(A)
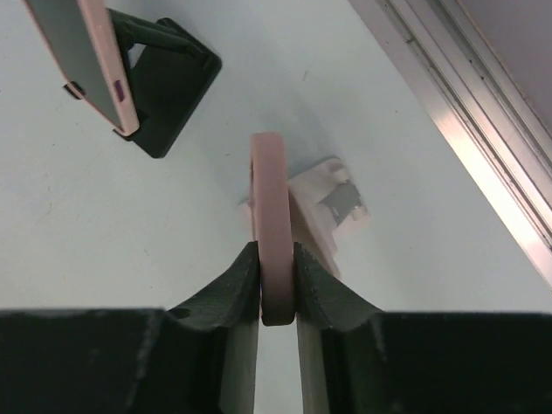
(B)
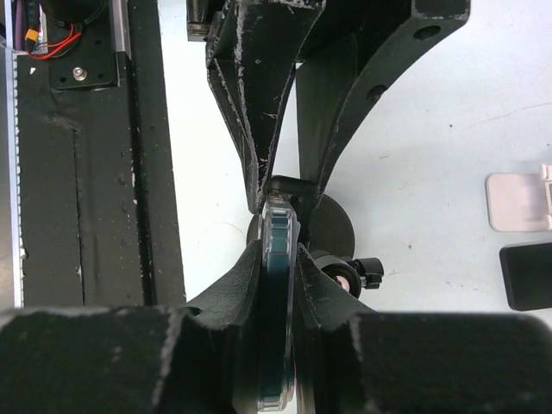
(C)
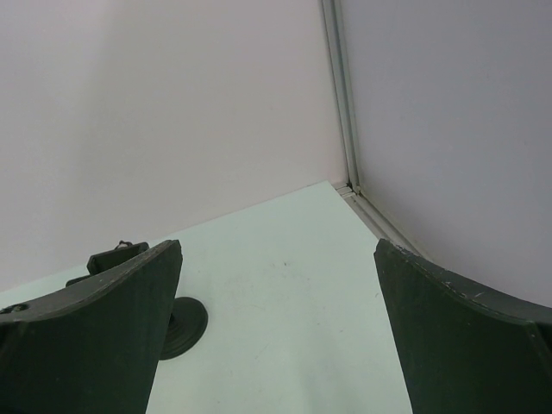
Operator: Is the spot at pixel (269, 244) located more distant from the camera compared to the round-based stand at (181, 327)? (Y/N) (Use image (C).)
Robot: Y.
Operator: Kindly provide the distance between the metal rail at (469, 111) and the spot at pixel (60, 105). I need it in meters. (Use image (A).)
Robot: 0.396
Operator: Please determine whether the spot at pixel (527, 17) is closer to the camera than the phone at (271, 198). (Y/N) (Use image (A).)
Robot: N.
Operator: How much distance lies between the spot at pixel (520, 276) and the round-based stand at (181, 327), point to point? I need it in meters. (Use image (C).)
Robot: 0.472
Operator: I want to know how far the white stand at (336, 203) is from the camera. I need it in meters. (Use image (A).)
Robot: 0.287
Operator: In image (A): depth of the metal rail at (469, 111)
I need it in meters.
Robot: 0.285
